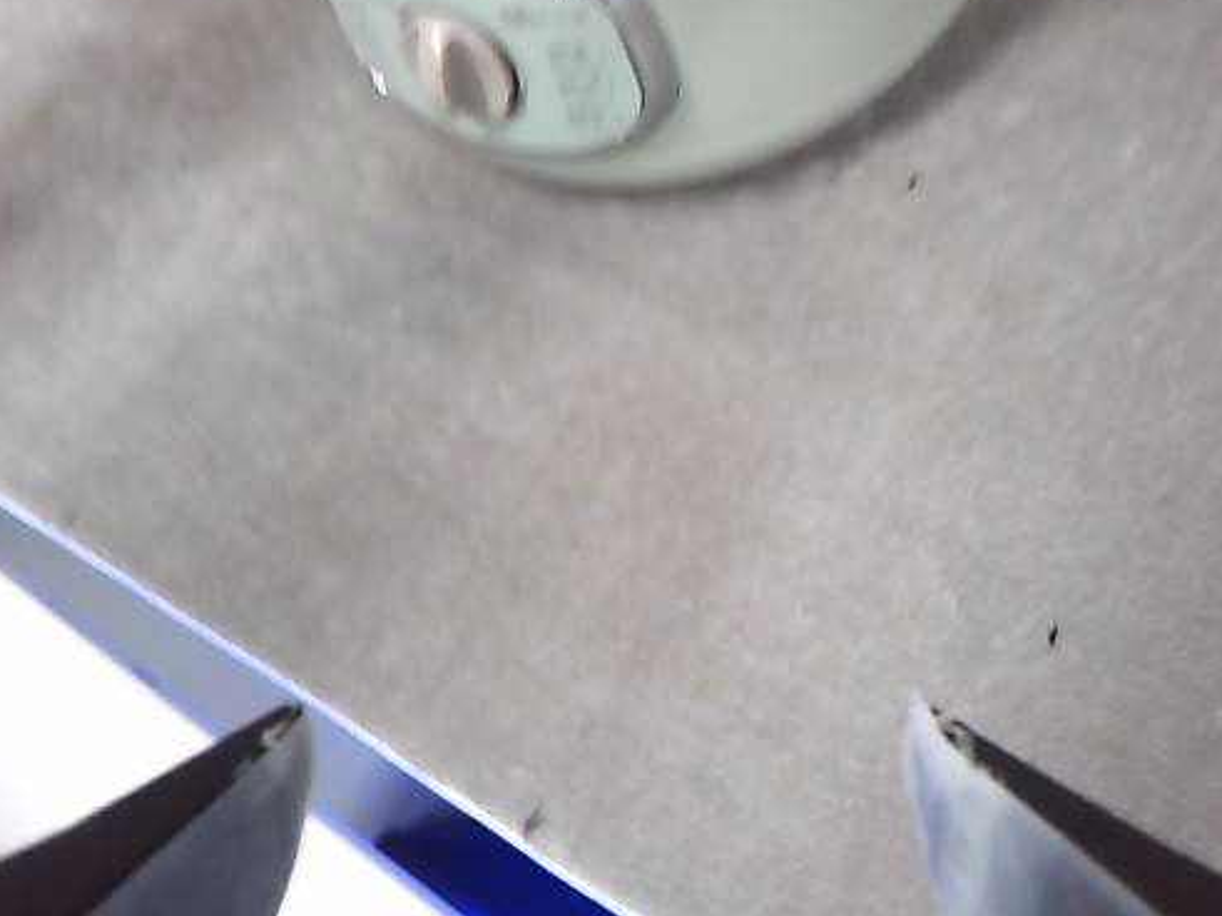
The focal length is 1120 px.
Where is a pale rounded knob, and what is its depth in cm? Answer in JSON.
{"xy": [456, 60], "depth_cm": 32.7}
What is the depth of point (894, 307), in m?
0.37
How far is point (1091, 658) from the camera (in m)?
0.32
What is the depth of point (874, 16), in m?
0.34
